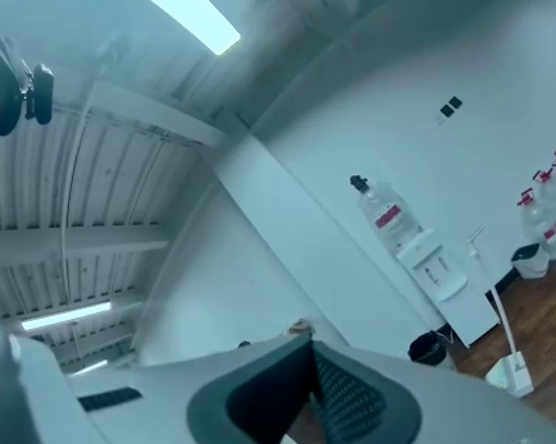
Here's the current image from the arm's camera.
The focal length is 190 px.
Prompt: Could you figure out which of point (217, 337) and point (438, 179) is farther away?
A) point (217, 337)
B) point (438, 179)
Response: A)

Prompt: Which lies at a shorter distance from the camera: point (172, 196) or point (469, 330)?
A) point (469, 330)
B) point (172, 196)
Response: A)

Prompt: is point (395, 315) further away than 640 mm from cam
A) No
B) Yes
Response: B)

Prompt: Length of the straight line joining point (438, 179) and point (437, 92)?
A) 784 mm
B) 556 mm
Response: A)

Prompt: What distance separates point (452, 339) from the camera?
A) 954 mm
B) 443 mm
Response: A)

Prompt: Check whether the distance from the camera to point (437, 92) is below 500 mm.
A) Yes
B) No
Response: B)

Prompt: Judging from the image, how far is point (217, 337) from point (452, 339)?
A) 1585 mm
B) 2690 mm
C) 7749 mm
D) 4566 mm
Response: B)

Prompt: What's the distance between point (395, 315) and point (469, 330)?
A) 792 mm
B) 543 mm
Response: B)

